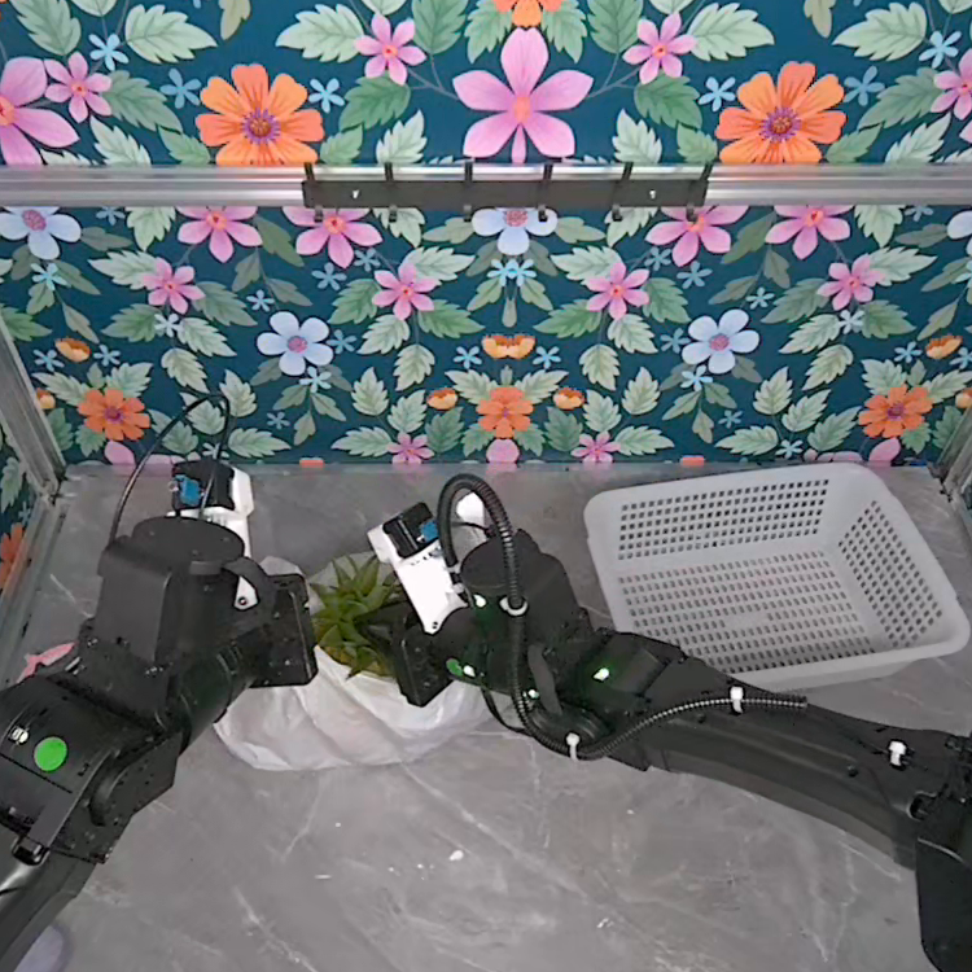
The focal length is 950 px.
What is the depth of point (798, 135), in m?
0.928
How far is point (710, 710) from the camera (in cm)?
57.7
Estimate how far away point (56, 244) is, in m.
1.014
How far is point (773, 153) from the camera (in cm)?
94.1
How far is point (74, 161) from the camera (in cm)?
94.0
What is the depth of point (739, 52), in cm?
86.6
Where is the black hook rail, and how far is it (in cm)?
(629, 191), 93.1 cm
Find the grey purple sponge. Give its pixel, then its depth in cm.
(42, 963), 82.9 cm
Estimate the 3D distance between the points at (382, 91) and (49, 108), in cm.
31.7
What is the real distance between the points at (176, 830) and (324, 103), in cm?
71.3
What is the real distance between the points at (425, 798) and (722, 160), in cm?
70.4
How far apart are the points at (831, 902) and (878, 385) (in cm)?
62.8
